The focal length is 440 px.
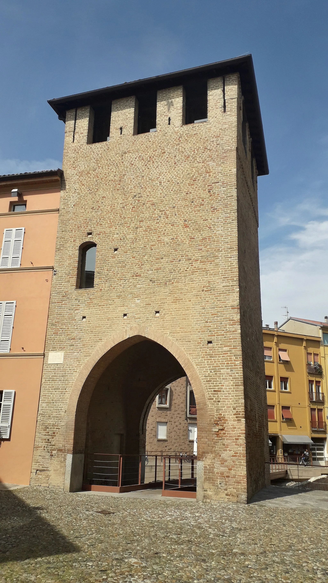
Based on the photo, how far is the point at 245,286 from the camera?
12359 millimetres

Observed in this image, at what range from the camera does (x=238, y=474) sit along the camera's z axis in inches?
382

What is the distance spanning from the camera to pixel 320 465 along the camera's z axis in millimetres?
21188

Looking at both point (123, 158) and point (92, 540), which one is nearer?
point (92, 540)

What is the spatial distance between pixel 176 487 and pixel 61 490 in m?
3.47

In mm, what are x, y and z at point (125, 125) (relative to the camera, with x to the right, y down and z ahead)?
(-1237, -5322, 14062)

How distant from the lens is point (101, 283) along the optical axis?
12.6 meters

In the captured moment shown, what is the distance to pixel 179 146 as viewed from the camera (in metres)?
13.1

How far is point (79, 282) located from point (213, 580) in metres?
9.33

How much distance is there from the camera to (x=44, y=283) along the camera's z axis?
13102 mm

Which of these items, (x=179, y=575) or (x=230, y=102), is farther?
(x=230, y=102)

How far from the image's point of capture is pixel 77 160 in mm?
14266

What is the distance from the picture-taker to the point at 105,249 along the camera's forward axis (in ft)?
42.4

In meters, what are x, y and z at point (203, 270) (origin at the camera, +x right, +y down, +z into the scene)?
(1.04, -0.55, 11.54)

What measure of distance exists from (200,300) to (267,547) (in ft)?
20.1

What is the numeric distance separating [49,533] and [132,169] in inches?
400

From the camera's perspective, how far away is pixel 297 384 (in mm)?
33906

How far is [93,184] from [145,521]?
9802 millimetres

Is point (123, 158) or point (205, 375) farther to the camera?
point (123, 158)

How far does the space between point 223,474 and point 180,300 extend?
430cm

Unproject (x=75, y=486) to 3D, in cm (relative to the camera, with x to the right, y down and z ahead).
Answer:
(-225, 497, 1122)

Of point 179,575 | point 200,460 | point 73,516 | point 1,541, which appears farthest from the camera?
point 200,460

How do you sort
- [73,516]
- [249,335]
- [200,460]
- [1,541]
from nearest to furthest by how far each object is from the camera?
[1,541], [73,516], [200,460], [249,335]
